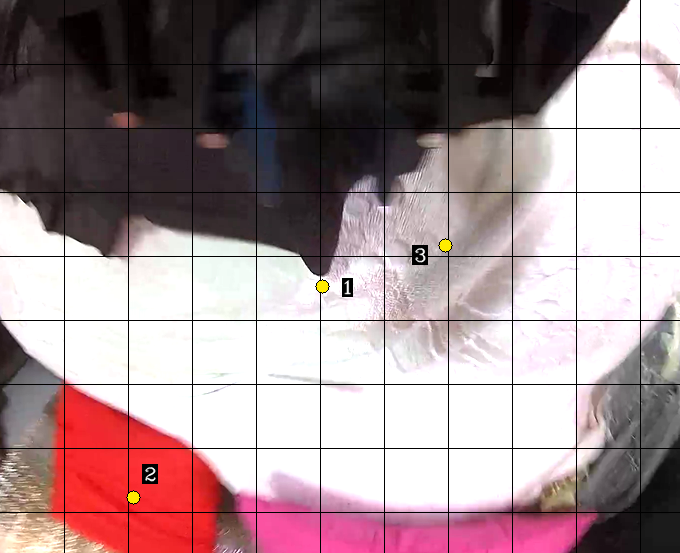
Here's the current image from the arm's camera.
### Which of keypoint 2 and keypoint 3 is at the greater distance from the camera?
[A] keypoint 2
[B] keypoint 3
A

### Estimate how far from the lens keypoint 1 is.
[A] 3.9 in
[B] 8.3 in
B

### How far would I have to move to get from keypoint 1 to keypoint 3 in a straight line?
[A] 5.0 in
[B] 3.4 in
B

